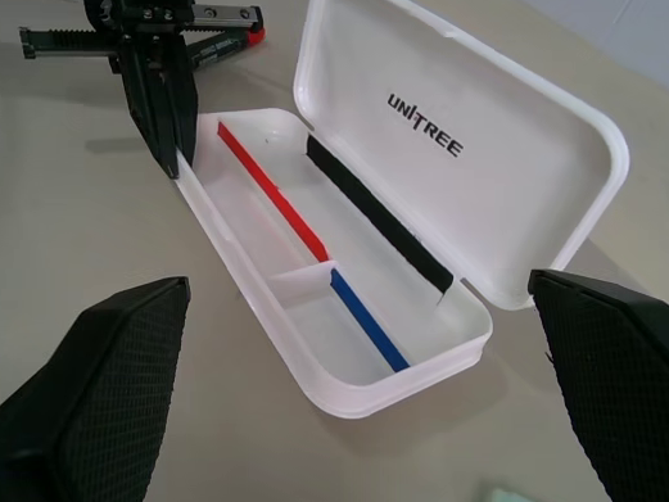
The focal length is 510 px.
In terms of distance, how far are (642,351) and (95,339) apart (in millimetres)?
75

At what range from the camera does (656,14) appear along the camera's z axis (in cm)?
61.4

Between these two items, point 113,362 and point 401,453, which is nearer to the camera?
point 113,362

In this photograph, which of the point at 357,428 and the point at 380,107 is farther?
the point at 380,107

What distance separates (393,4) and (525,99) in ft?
0.274

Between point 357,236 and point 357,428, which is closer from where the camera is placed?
point 357,428

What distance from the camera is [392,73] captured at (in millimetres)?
254

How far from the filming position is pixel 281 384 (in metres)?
0.205

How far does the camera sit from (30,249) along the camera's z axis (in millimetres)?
218

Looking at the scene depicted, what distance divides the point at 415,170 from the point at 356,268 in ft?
0.191

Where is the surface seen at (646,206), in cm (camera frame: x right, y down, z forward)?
(22.8, -3.3, 37.0)

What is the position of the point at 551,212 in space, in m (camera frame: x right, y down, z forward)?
(0.085, -0.015, 0.200)

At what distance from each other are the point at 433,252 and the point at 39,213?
0.622 ft

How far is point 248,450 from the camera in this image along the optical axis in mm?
181

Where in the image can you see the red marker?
(245, 35)

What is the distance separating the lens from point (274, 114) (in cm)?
31.8

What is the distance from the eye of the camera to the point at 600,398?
7.8 centimetres

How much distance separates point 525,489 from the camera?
0.187 meters
